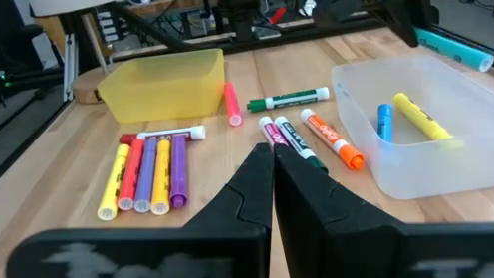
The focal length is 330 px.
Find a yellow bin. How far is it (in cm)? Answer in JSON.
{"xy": [164, 87], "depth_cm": 47.8}
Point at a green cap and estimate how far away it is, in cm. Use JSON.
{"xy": [258, 104], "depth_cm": 47.9}
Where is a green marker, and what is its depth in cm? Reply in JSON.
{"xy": [304, 97], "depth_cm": 47.8}
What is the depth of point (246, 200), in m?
0.068
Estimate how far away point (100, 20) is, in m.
0.666
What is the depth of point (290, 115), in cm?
46.1
